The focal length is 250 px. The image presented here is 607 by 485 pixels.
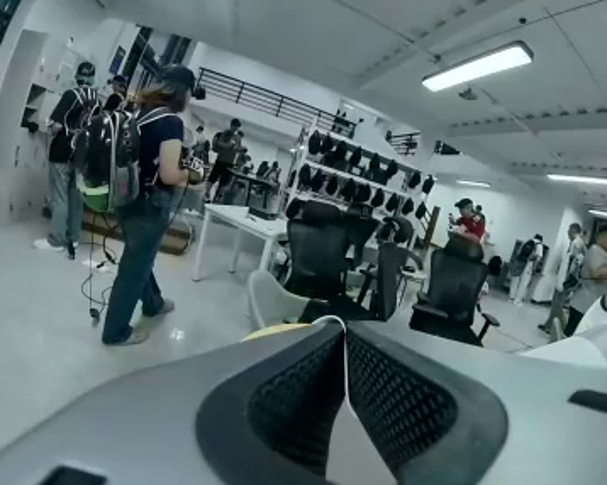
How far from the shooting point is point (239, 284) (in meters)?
2.725

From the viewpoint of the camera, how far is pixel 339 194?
3.170 meters

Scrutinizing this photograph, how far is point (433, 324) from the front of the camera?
178.6 centimetres

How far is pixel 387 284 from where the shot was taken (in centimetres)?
129.7

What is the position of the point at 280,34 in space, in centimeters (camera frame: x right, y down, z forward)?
(-37.5, -248.6, 251.6)

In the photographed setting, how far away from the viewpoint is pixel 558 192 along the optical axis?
352.9 cm

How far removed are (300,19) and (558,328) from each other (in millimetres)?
3594

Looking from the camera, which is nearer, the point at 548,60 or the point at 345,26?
the point at 548,60

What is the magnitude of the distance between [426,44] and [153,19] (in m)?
3.496

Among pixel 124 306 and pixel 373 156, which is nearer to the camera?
pixel 124 306

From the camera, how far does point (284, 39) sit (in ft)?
8.561

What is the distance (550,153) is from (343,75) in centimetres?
365.7

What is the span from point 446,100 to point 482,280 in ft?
8.432

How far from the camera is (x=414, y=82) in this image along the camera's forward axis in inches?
105.30

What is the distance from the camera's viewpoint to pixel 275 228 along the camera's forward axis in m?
2.173

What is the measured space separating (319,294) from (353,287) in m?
0.317

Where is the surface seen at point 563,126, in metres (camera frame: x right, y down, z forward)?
(3.011, -1.251, 1.847)

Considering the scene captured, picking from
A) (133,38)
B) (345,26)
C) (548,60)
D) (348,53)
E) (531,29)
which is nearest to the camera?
(531,29)

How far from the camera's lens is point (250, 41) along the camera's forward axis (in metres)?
2.806

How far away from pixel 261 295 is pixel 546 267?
5.912 meters

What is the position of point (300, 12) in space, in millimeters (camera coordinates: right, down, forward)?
(-119, -2290, 1974)

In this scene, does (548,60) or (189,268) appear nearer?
(548,60)

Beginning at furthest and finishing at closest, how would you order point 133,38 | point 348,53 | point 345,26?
point 133,38, point 348,53, point 345,26
